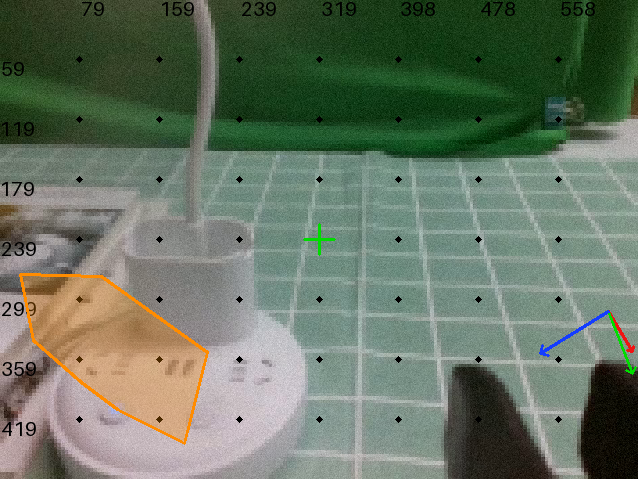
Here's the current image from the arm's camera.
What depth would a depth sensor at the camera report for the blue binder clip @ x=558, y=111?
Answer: 561mm
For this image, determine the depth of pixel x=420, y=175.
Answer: 570mm
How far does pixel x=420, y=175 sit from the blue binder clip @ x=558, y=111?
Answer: 137mm
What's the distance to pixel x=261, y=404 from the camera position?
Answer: 301mm
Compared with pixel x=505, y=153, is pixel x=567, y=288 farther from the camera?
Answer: nope
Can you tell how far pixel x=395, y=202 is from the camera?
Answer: 531mm
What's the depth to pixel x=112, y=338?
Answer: 346mm
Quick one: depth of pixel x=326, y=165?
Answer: 594mm
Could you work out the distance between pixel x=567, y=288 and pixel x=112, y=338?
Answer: 303mm
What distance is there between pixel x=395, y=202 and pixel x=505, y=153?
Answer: 142mm
